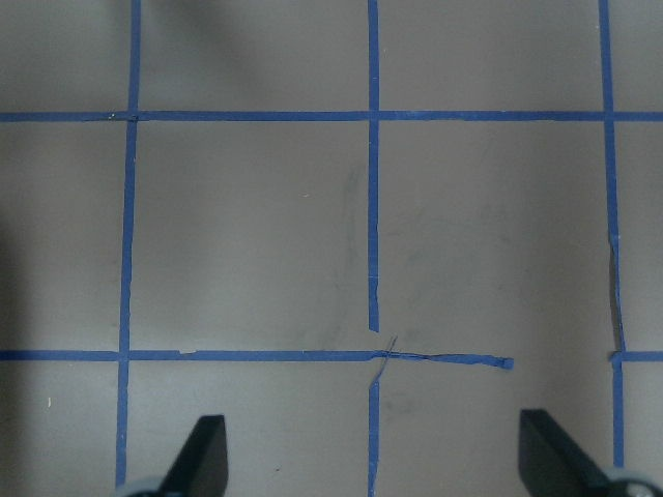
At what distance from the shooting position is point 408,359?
0.471m

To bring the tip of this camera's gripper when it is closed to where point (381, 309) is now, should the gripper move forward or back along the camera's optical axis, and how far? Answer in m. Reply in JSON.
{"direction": "forward", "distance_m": 0.312}

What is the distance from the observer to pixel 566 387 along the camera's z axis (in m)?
0.469

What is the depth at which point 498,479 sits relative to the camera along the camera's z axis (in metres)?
0.465

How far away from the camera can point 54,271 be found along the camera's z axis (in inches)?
18.72

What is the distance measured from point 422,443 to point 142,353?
287 millimetres

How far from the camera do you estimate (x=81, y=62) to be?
48.6cm

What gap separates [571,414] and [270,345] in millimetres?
301

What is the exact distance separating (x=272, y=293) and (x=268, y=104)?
190mm

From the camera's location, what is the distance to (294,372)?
0.470 metres

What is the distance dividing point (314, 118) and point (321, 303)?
0.608 ft

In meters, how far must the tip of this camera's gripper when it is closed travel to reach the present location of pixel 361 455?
0.337

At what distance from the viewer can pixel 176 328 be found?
473mm

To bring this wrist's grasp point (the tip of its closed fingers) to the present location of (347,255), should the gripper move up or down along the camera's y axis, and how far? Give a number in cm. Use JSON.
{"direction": "up", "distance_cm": 5.3}

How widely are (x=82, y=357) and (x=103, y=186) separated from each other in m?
0.170

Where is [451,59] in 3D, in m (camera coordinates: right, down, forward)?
(0.119, -0.192, 0.484)

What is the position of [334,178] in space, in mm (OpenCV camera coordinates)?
(1, -71, 479)

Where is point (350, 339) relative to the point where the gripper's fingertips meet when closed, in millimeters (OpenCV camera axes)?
(5, 29, 311)

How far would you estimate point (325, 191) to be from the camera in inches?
18.84

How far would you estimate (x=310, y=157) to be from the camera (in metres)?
0.480

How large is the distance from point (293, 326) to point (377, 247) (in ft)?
0.372

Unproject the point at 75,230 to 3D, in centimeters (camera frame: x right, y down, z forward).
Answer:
(-25.6, -2.0, 47.8)
